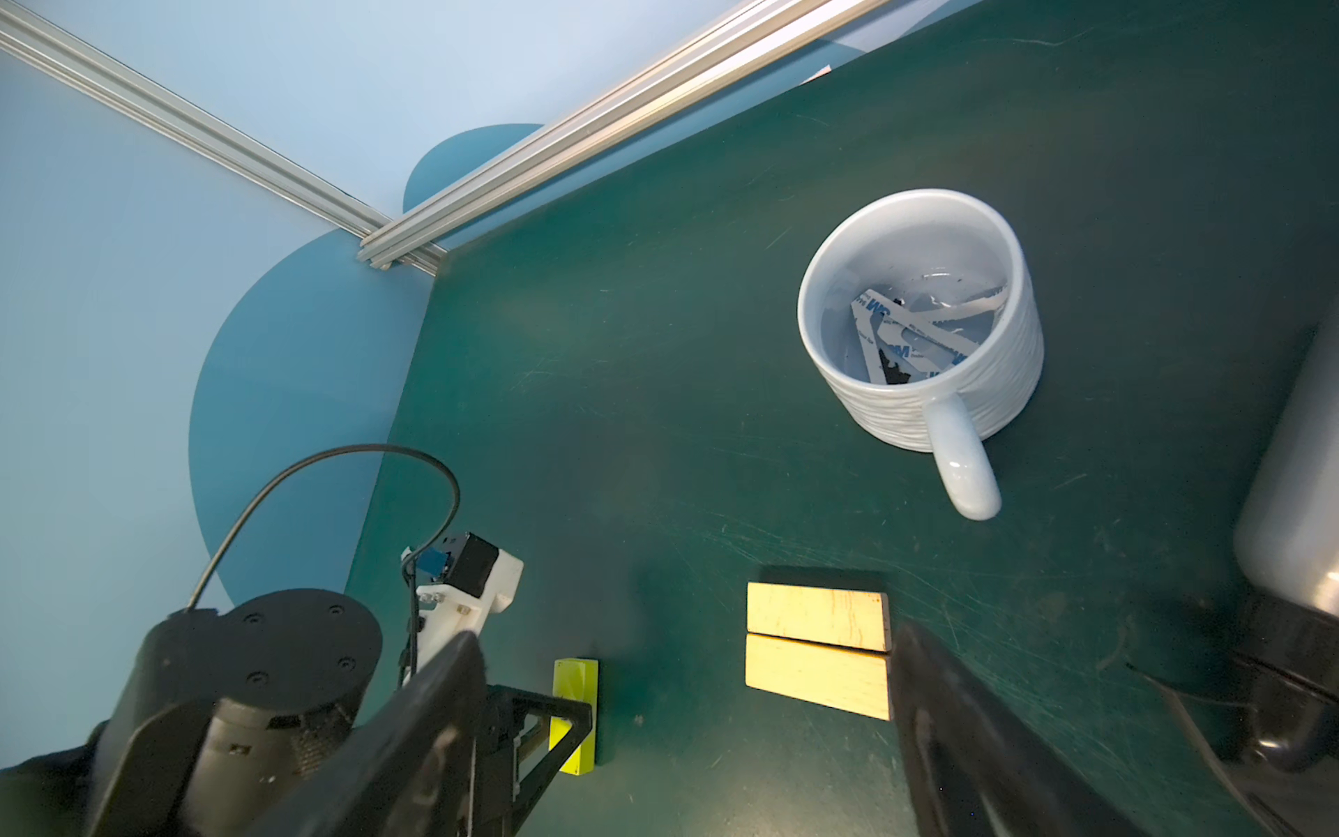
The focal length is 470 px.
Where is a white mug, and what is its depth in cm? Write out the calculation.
Location: (923, 231)
Edges: (830, 234), (1025, 403)
Size in pixels = √((1025 - 830)² + (403 - 234)²) = 258 px
Actual size ≈ 11.8 cm
Distance = focal length × actual size / size in pixels = 470 × 11.8 / 258 = 21.5 cm
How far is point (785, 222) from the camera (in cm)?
36.0
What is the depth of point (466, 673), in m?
0.09
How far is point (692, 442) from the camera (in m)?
0.35
